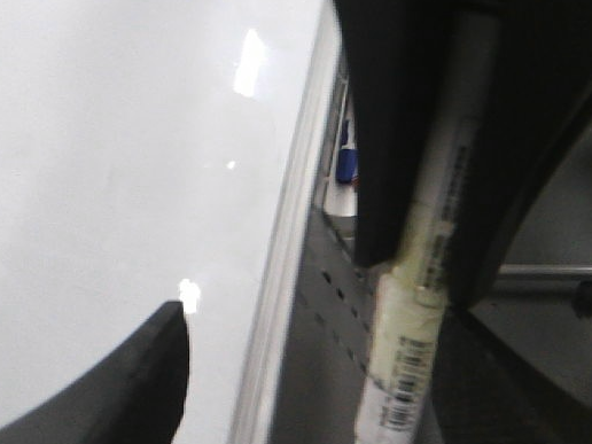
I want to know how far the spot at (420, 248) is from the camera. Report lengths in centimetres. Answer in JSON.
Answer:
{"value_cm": 12.8}
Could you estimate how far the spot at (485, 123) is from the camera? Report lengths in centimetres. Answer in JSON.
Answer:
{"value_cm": 10.5}
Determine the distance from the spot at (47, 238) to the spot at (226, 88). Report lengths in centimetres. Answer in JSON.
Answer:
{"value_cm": 13.3}
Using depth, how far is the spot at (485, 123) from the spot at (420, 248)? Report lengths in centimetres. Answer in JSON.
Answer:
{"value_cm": 3.4}
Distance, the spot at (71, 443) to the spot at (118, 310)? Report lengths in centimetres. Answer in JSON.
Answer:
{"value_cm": 19.9}
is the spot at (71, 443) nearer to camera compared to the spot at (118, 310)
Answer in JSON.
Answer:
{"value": true}
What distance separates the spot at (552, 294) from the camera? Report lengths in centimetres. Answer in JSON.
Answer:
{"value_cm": 114.2}
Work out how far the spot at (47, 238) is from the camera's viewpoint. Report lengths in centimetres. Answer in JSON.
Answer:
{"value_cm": 25.9}
